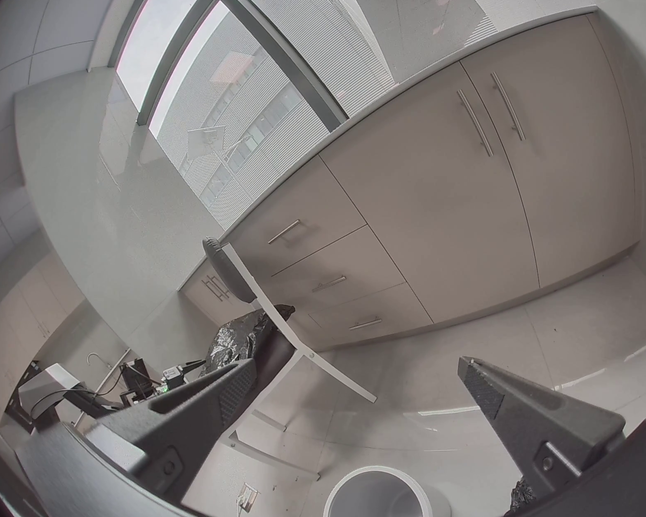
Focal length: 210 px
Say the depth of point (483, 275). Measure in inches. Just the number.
20.1
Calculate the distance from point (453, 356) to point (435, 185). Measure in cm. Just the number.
59.4
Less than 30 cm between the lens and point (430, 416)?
nope
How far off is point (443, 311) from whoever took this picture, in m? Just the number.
0.635
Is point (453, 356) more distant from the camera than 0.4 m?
yep
